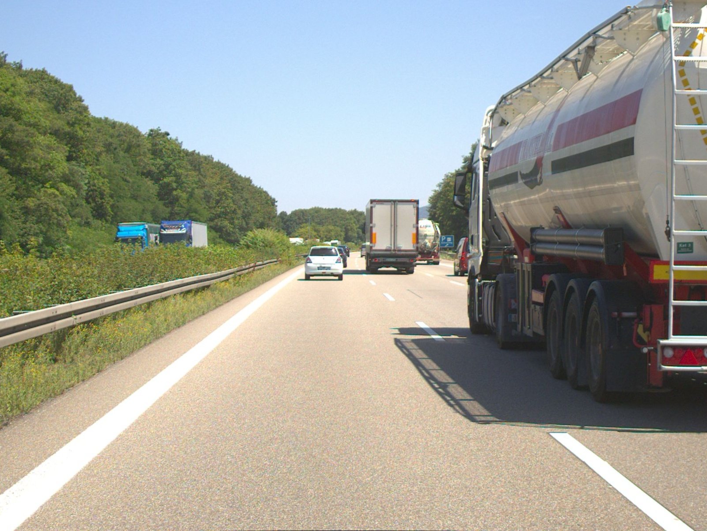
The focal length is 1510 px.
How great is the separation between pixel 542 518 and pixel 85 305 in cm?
1195

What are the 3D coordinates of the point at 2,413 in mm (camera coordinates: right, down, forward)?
(-2937, 1233, 12656)

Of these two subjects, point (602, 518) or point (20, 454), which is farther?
point (20, 454)

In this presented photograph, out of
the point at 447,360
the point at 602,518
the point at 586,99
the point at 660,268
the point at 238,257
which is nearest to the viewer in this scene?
the point at 602,518

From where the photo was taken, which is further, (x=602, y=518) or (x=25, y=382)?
(x=25, y=382)

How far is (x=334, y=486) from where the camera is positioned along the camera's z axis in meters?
9.60

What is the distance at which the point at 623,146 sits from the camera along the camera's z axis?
45.2 feet

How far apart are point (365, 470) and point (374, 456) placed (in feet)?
1.99

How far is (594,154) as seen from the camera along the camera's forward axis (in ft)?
50.0

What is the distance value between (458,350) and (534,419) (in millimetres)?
8757

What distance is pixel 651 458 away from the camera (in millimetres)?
11016

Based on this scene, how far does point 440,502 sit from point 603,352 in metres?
6.49

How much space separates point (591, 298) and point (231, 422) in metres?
4.61

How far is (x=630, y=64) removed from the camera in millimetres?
14769

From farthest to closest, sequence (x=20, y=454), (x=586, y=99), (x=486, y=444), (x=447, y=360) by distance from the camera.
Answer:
(x=447, y=360)
(x=586, y=99)
(x=486, y=444)
(x=20, y=454)

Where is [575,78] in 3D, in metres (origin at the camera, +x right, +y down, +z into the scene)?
(2.78, -2.32, 19.03)

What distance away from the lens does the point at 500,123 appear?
24021mm

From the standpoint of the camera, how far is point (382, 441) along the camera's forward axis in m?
11.9

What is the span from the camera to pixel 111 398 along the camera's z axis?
48.8ft

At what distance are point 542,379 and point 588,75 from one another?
3508mm

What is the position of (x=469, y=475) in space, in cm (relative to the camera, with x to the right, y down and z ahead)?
(77, 140, 1014)

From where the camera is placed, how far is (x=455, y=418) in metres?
13.4
